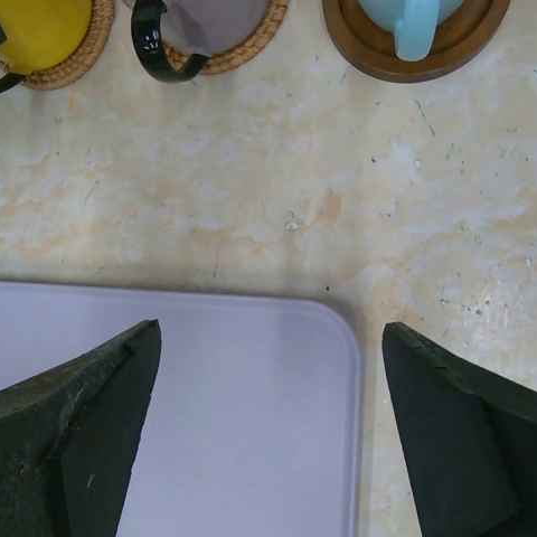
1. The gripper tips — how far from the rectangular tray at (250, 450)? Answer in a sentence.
The Euclidean distance from the gripper fingertips to the rectangular tray at (250, 450) is 15.5 cm.
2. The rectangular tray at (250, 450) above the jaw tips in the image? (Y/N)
N.
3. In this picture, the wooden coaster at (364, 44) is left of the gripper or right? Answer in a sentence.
Measured against the claw, the wooden coaster at (364, 44) lies right.
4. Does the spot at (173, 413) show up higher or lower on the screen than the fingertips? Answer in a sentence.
The spot at (173, 413) is lower in the photo.
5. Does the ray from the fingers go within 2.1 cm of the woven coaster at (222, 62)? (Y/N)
N
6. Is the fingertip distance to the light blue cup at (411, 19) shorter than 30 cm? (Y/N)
Y
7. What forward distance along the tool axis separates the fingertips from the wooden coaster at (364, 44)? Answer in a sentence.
Looking down the gripper's axis, the fingertips are behind the wooden coaster at (364, 44) by 19.0 cm.
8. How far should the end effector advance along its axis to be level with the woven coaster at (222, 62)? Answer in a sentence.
Depth-wise, along the approach, the woven coaster at (222, 62) lies in front of the fingers by 20.5 cm.
